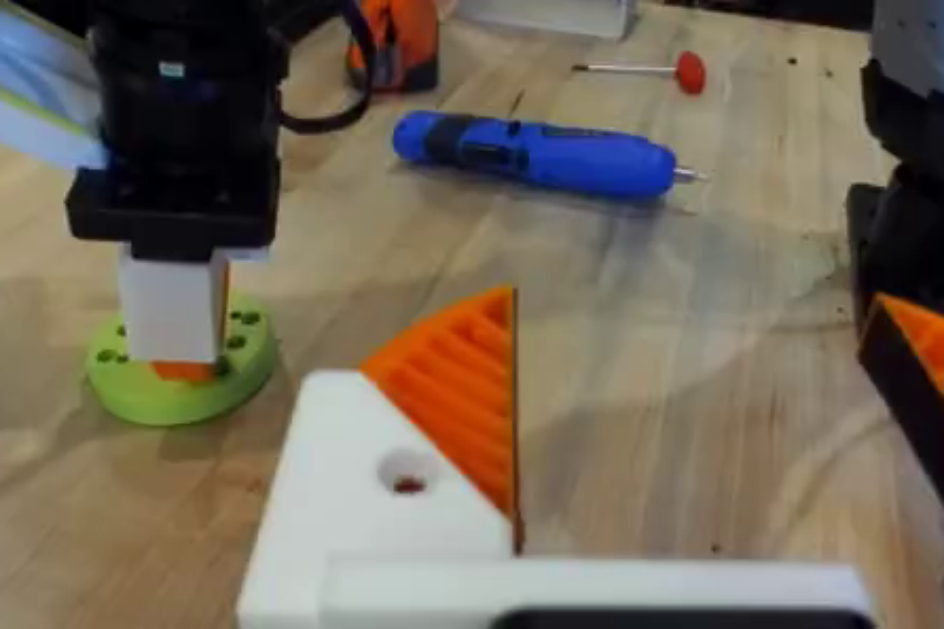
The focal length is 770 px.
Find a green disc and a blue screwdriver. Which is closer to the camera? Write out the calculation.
Green disc: pixel (157, 401), depth ≈ 35.7 cm
Blue screwdriver: pixel (534, 151), depth ≈ 53.9 cm
Compare the depths: 35.7 < 53.9
Closer to the camera: green disc
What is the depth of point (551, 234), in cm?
51.7
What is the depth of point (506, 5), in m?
0.826
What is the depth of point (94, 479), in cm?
34.3
